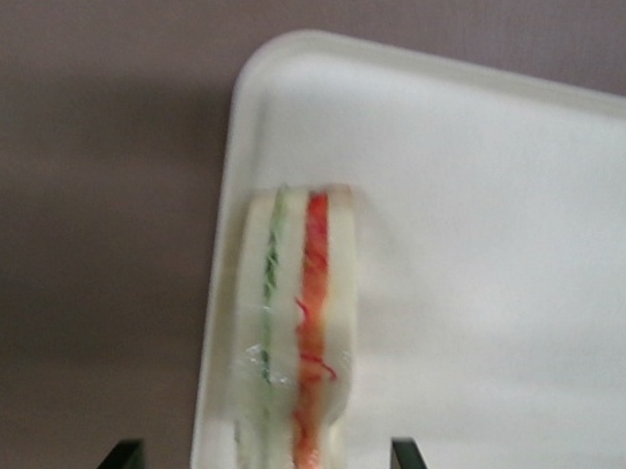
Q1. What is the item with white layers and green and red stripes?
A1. It is a sandwich in clear wrapping.

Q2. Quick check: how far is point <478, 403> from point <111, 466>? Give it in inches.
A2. My estimate is 8.1 inches.

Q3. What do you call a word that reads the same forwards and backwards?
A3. It is called a palindrome.

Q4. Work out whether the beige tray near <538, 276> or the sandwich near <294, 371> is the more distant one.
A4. The more distant is the beige tray.

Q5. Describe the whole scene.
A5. A pale, off-white tray with a rounded corner rests on a brown surface. Near its left edge is a sandwich in clear wrap, showing white bread with green and red fillings. The dark tips of a gripper poke in from the bottom of the slightly blurry view.

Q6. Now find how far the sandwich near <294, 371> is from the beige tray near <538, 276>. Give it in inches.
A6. About 5.4 inches.

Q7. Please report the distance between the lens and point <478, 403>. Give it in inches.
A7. I'd say 10.8 inches.

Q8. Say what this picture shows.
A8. A wrapped sandwich with green and red fillings sits on a pale tray on a brown surface, with two dark gripper tips at the bottom edge.

